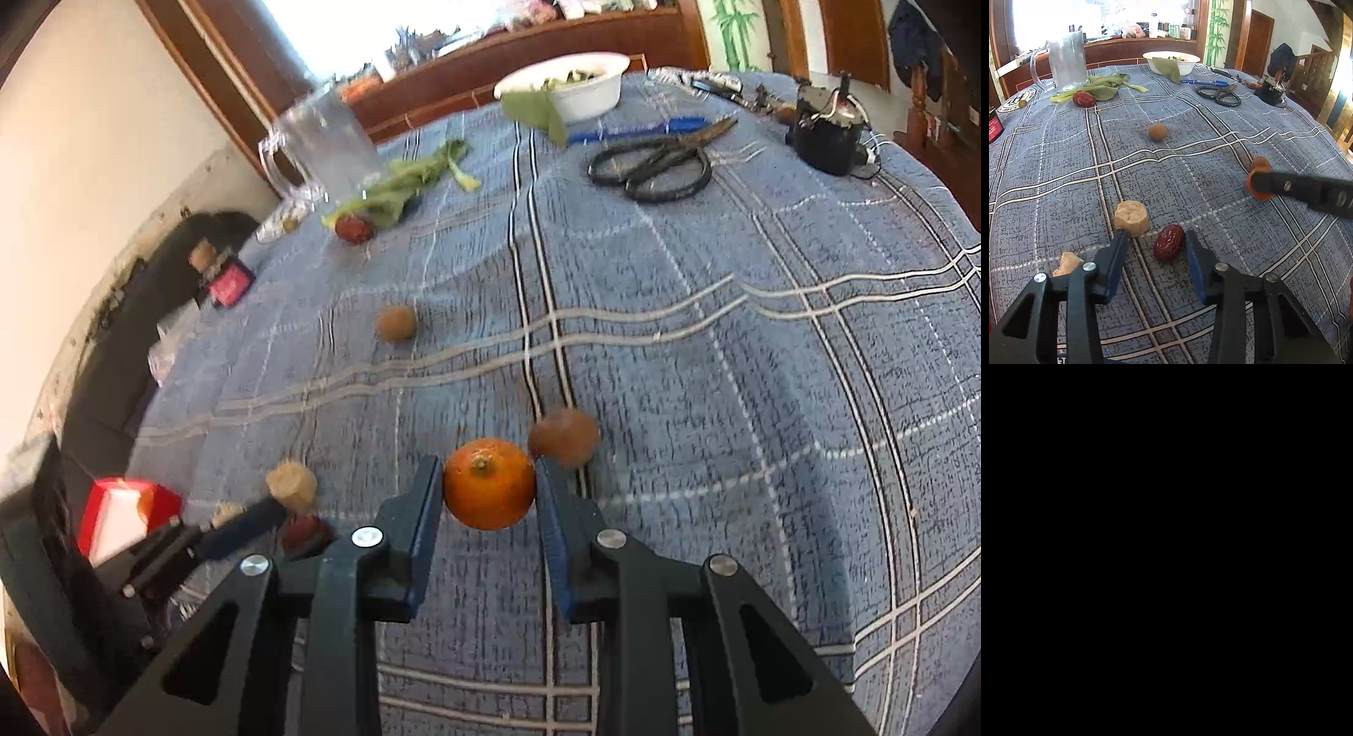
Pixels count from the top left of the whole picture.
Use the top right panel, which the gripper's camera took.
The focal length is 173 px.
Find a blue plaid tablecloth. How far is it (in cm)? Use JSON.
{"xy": [1046, 174], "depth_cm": 16.2}
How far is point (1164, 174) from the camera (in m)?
0.165
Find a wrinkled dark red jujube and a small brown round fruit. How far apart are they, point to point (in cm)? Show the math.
Wrinkled dark red jujube: pixel (1169, 247), depth ≈ 11.0 cm
Small brown round fruit: pixel (1157, 133), depth ≈ 18.7 cm
Difference across the image ≈ 10.2 cm
Depth difference = 18.7 - 11.0 = 7.7 cm
Straight-line distance = √(difference across the image² + depth difference²) = √(10.2² + 7.7²) = 12.8 cm
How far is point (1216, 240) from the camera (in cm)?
12.5
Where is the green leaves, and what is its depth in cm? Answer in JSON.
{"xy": [1102, 90], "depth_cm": 26.4}
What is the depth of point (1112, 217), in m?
0.136
